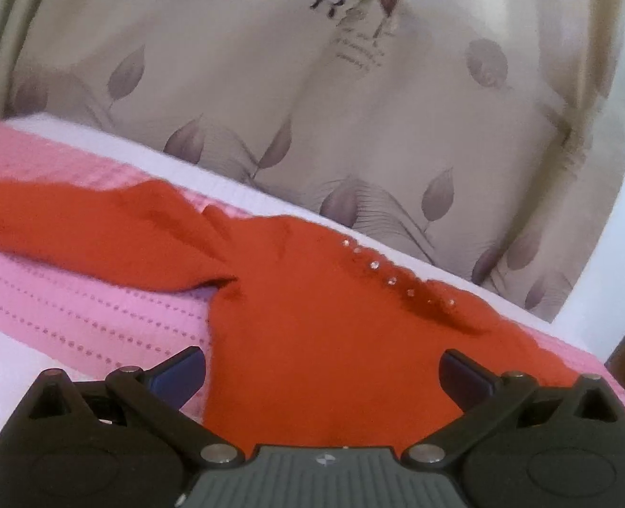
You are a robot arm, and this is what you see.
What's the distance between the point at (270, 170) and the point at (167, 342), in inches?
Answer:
13.6 inches
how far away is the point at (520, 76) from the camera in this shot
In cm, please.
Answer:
43.6 centimeters
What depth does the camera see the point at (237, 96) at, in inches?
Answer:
17.8 inches
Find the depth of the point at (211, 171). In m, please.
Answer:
0.499 meters
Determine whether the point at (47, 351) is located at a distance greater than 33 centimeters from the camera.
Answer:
No
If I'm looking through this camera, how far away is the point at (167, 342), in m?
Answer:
0.193 meters
